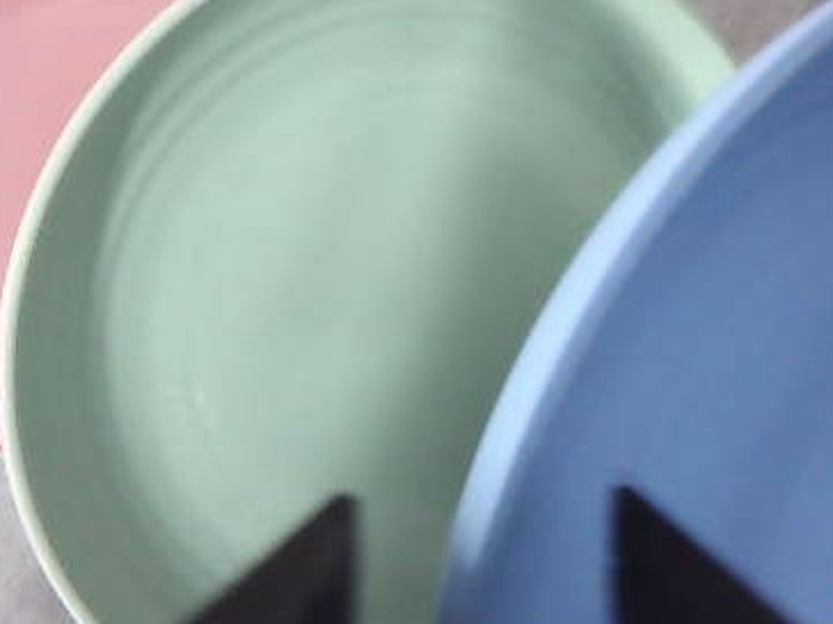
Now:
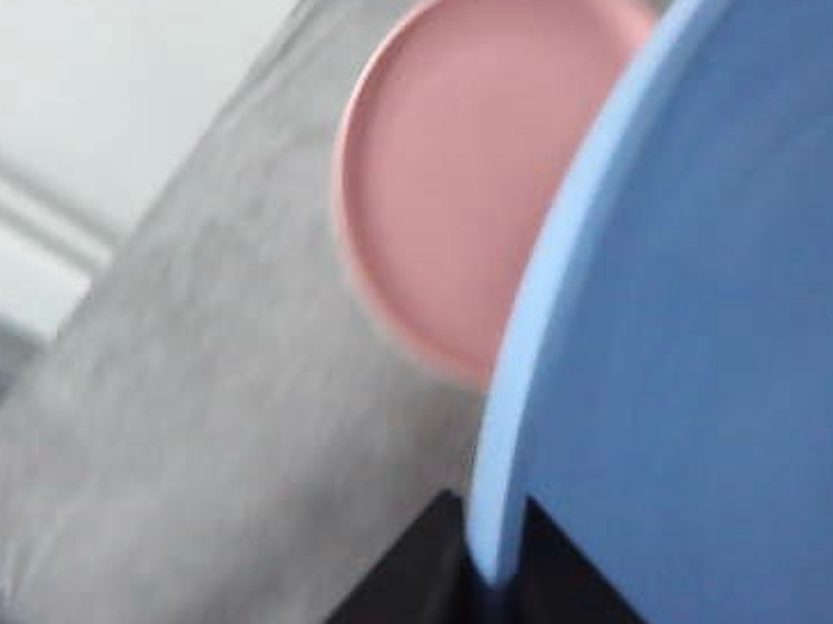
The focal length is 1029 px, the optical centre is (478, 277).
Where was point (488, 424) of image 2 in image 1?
moved
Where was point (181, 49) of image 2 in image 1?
hidden
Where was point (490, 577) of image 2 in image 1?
on the gripper
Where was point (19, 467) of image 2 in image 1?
out of view
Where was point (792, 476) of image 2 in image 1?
out of view
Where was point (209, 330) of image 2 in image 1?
out of view
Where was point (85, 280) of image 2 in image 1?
out of view
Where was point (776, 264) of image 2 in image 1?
out of view
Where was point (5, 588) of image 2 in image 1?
out of view
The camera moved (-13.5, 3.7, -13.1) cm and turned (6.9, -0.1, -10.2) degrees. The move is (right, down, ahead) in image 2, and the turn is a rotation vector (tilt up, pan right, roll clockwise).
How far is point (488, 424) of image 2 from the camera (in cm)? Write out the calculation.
In image 1: it moved, so can't triangulate
Depth ~ 10.8 cm
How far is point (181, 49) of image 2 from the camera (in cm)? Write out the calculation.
In image 1: hidden, so can't triangulate
Depth ~ 161.3 cm
